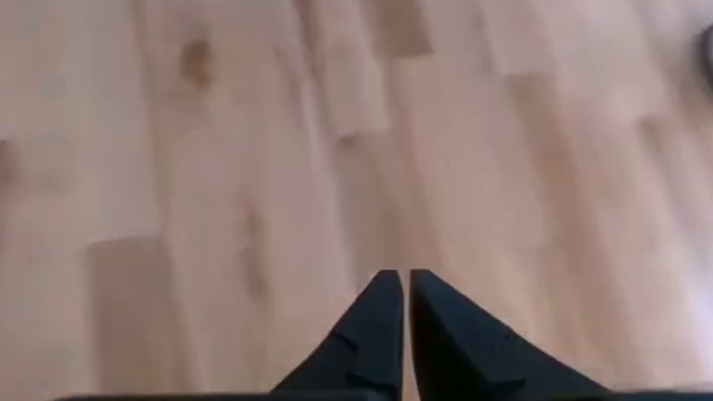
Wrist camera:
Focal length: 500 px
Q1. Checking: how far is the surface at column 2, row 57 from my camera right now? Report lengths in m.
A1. ~0.277 m

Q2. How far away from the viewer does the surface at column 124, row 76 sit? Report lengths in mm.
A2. ~286 mm

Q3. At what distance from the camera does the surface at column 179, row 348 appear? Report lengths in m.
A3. ~0.245 m

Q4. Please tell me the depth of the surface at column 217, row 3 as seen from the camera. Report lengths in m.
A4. ~0.312 m

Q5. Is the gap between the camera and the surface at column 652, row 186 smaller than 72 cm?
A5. Yes

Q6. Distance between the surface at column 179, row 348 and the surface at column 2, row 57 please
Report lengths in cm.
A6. ~19.0 cm

